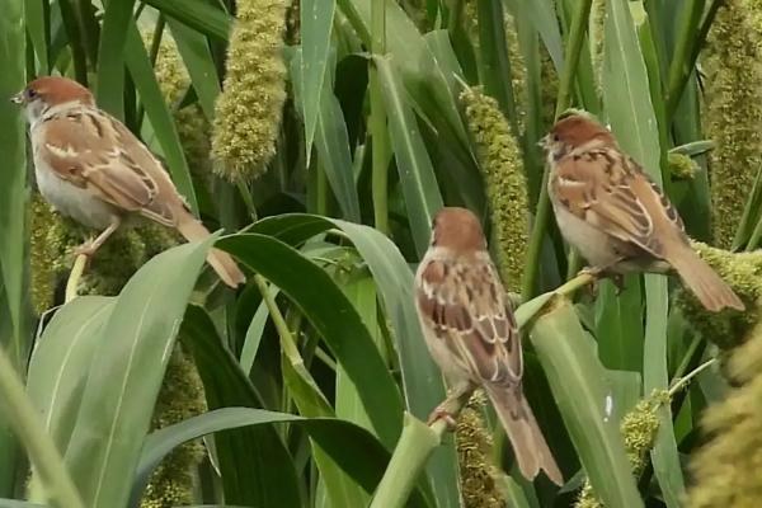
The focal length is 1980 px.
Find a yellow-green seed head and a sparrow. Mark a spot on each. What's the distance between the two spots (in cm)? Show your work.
Yellow-green seed head: pixel (501, 182), depth ~ 94.8 cm
Sparrow: pixel (476, 333), depth ~ 91.8 cm
Offset across the image ~ 7.2 cm
Depth offset = 94.8 - 91.8 = 3.0 cm
Distance = sqrt(offset across the image**2 + depth offset**2) = sqrt(7.2**2 + 3.0**2) = 7.8 cm
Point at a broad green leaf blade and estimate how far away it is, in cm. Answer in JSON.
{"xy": [328, 321], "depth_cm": 84.2}
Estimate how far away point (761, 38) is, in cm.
97.4
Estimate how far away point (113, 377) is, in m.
0.734
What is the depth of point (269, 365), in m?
1.121
